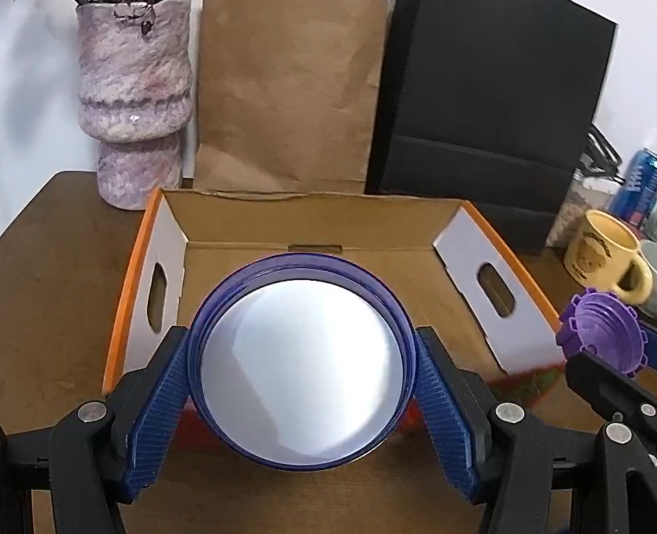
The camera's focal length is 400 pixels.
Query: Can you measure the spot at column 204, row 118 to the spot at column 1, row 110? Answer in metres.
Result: 0.342 m.
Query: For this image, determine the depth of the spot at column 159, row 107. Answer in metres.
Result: 0.349 m.
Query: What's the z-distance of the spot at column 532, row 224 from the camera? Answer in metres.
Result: 0.463 m.
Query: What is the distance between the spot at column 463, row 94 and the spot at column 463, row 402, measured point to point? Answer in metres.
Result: 0.362 m.
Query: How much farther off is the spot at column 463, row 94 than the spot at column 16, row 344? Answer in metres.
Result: 0.112 m.
